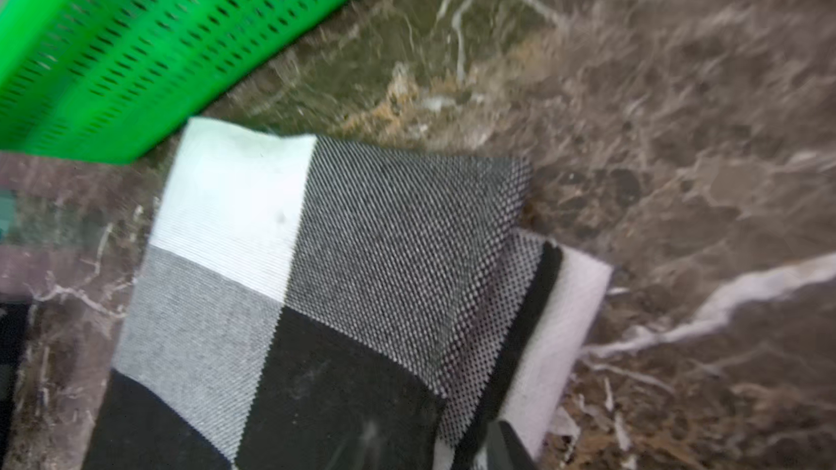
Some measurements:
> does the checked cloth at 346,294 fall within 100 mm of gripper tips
yes
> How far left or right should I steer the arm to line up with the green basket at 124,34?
left: 144 mm
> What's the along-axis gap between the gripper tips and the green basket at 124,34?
approximately 122 mm
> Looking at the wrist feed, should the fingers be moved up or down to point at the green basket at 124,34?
up
